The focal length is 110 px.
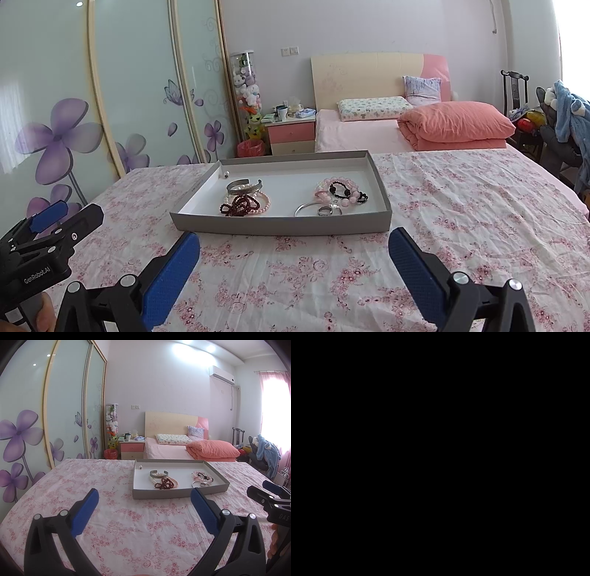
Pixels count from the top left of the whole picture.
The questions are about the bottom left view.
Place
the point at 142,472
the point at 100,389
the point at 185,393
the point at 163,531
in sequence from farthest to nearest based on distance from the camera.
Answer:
1. the point at 185,393
2. the point at 100,389
3. the point at 142,472
4. the point at 163,531

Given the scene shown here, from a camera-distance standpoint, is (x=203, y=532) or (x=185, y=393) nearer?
(x=203, y=532)

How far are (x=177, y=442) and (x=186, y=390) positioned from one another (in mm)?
1292

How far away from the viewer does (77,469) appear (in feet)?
1.375

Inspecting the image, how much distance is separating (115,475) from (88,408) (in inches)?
59.82

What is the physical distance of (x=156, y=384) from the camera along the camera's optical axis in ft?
6.428

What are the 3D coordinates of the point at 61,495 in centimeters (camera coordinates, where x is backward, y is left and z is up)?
(-26.3, 26.0, -11.4)

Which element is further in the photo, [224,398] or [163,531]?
[224,398]

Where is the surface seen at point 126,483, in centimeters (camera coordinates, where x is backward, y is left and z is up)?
(-35.9, 6.2, -8.3)

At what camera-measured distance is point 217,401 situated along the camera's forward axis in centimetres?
211.5

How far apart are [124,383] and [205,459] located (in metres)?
2.077

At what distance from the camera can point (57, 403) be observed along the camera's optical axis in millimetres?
726

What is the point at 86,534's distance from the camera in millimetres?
170

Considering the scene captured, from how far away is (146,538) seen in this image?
0.180 metres

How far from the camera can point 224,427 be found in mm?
2372

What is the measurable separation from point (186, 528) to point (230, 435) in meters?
3.358

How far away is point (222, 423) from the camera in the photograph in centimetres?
233.0
